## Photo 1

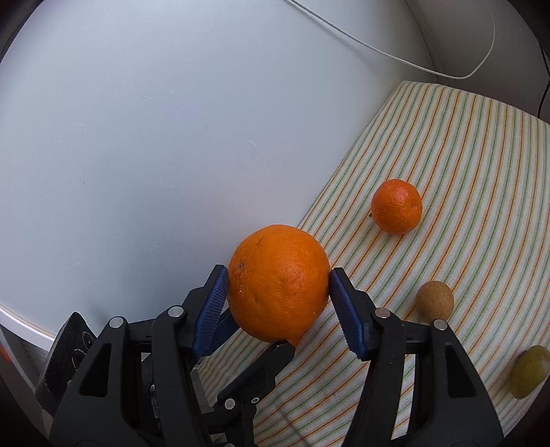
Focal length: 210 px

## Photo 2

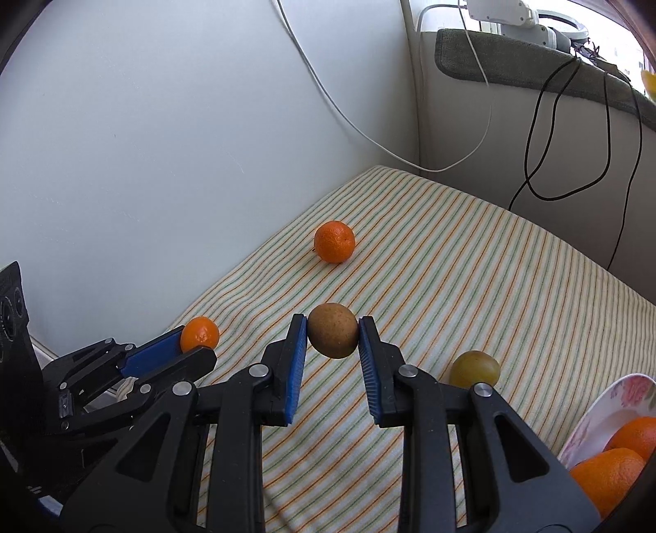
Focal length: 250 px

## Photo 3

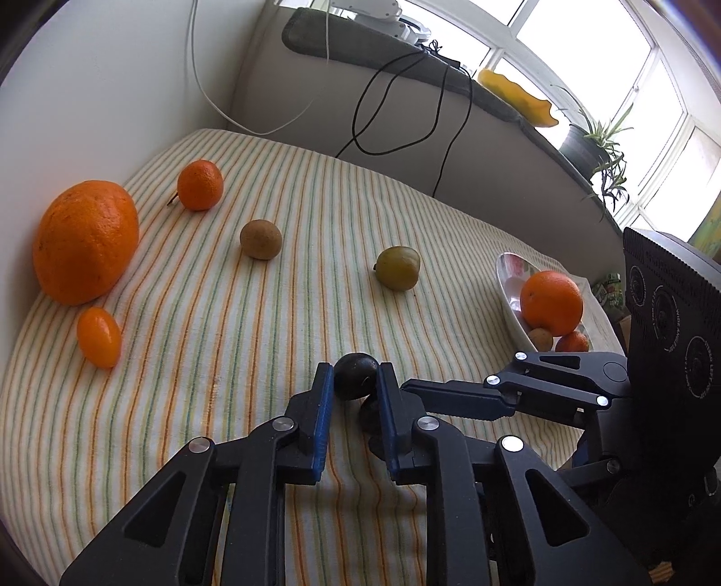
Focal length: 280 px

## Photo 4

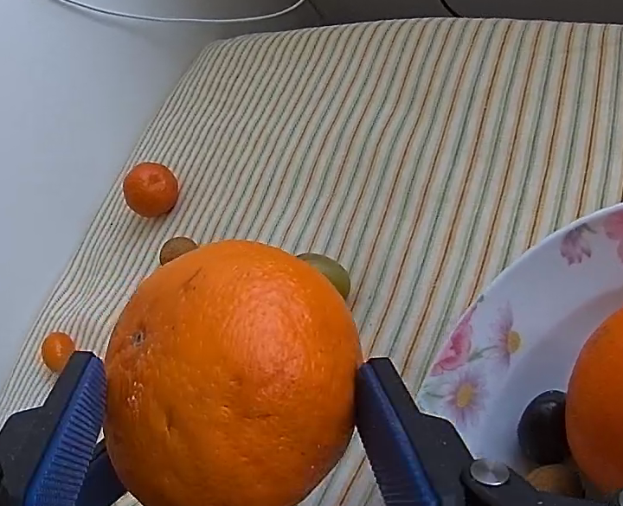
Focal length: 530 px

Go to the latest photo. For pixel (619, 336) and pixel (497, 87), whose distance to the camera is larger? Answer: Farther: pixel (497, 87)
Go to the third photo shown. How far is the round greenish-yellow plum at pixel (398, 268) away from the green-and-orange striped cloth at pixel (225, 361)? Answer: Around 124 mm, point to point.
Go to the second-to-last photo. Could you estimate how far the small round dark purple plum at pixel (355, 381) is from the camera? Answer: Maybe 117 mm.
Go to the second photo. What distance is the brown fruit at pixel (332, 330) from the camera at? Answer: 106 mm or so.
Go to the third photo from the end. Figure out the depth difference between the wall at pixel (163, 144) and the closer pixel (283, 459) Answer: Looks like 32 mm.
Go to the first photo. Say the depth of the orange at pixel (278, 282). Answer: About 101 mm from the camera.
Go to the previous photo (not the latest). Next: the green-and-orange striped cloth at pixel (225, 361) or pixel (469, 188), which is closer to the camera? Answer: The green-and-orange striped cloth at pixel (225, 361).
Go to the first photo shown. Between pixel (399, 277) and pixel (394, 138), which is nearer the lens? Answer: That's pixel (399, 277).
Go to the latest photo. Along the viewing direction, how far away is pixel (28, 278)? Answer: The depth is 374 mm.
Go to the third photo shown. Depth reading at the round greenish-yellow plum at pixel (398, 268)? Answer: The depth is 188 mm.
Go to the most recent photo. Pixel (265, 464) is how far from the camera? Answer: It's 99 mm away.
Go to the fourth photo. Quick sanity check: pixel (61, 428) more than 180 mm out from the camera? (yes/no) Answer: no
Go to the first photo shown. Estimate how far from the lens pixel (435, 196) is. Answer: Somewhere near 116 mm.
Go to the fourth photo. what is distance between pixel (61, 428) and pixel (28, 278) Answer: About 340 mm, straight-line.
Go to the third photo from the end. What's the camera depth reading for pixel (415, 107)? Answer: Somewhere near 354 mm.
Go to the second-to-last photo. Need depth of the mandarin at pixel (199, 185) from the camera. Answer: Maybe 156 mm.
